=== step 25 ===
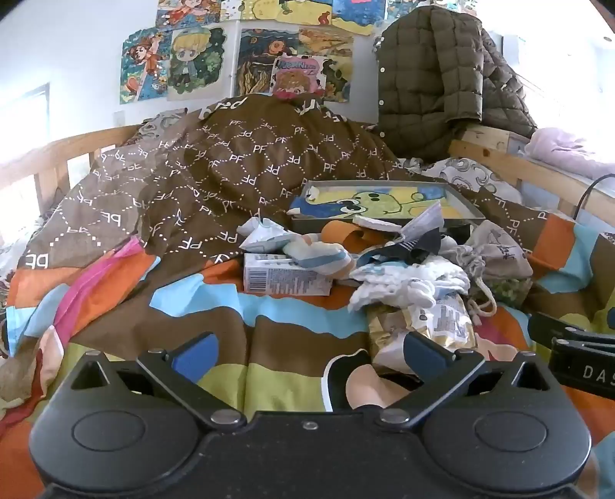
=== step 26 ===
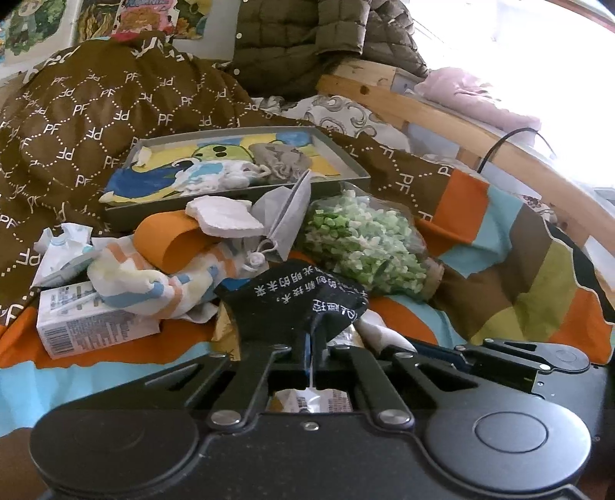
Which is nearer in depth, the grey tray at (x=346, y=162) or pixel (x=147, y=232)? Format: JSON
{"result": "pixel (x=147, y=232)"}
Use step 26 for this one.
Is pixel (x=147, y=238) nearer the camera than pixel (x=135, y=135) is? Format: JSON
{"result": true}
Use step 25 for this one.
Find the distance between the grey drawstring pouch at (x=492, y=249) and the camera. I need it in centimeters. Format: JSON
{"result_cm": 30.2}
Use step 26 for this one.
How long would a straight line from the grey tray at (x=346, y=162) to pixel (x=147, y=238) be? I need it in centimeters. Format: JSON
{"result_cm": 33.0}
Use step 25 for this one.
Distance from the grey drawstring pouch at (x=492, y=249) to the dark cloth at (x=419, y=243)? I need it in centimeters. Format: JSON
{"result_cm": 9.8}
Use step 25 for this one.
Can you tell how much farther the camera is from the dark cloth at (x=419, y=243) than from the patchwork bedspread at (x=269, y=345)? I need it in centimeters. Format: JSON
{"result_cm": 8.4}
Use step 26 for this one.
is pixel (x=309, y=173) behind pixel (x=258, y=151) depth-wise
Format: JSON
{"result": false}
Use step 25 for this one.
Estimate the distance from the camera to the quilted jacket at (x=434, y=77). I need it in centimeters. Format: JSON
{"result_cm": 77.2}
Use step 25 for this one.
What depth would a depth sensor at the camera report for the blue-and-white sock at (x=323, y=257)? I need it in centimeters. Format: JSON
{"result_cm": 33.8}
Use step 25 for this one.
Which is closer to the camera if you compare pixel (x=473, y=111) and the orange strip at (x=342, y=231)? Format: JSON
{"result": "orange strip at (x=342, y=231)"}
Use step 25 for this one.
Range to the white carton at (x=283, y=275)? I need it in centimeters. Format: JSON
{"result_cm": 35.2}
